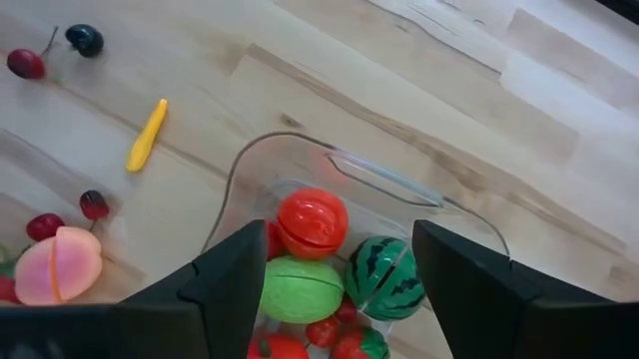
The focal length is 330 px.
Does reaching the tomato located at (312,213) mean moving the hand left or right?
Left
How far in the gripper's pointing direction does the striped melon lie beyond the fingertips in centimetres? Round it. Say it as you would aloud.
Nine centimetres
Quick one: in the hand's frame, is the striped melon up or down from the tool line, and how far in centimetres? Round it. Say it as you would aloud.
Down: nine centimetres
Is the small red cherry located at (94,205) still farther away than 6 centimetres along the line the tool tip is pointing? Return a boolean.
True
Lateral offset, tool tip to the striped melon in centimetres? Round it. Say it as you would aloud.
Right: three centimetres
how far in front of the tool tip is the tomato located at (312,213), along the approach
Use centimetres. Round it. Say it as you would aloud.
Twelve centimetres
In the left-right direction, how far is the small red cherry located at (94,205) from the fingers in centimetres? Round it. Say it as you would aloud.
Left: nineteen centimetres
